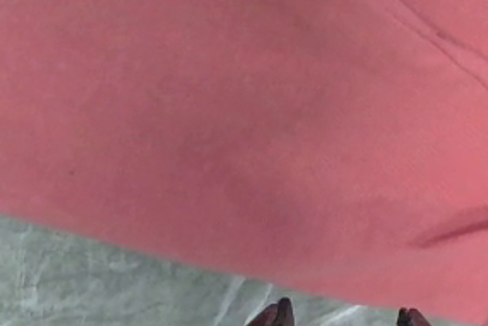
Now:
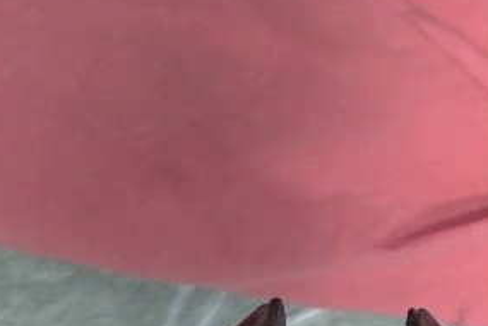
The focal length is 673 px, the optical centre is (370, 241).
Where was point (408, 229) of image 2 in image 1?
[438, 233]
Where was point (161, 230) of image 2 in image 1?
[216, 227]
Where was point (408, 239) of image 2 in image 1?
[438, 243]
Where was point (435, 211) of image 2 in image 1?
[463, 217]
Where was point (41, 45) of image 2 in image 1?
[121, 64]
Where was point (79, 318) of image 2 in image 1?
[144, 304]
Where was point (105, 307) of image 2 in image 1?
[166, 296]
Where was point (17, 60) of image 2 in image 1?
[101, 77]
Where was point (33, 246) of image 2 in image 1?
[108, 237]
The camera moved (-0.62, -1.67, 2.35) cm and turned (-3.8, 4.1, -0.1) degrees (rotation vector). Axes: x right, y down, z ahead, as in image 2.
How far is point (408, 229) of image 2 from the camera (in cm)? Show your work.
In image 1: (438, 233)
Lens distortion: small
Without the rotation = (438, 233) rotated by (3.8, -4.1, 0.1) degrees = (390, 188)
Disparity in y = 188 - 229 = -41 px
Pixels from centre = 188 - 241 = -53 px
Depth = (focal length * move down - pixels from centre * move ahead) / disparity = (673 * (-1.67) - (-53) * 2.35) / (-41) = (-1123.91 - (-124.55)) / (-41) = -999.36 / (-41) = 24.4 cm
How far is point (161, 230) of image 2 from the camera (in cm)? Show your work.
In image 1: (216, 227)
Lens distortion: small
Without the rotation = (216, 227) rotated by (3.8, -4.1, 0.1) degrees = (164, 181)
Disparity in y = 181 - 230 = -49 px
Pixels from centre = 181 - 241 = -60 px
Depth = (focal length * move down - pixels from centre * move ahead) / disparity = (673 * (-1.67) - (-60) * 2.35) / (-49) = (-1123.91 - (-141)) / (-49) = -982.91 / (-49) = 20.1 cm
